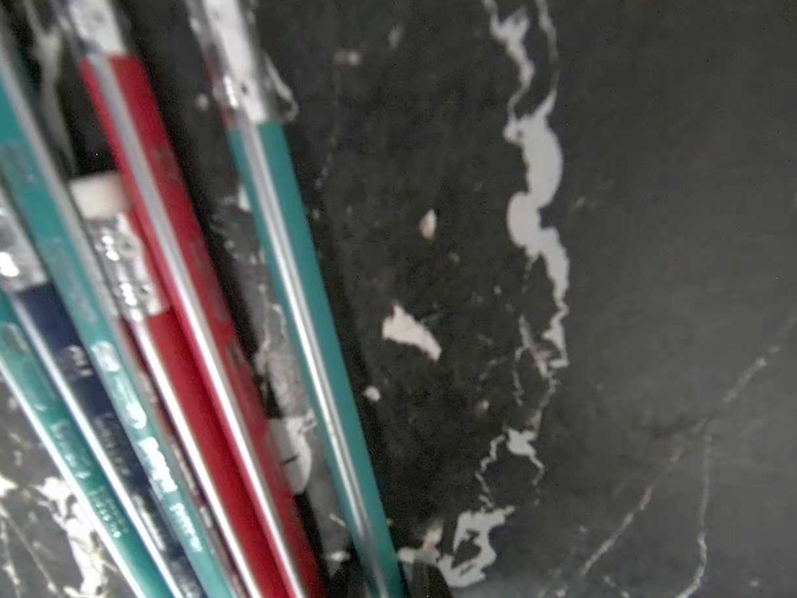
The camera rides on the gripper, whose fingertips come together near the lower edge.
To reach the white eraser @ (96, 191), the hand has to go left.
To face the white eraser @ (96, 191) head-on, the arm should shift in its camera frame up.
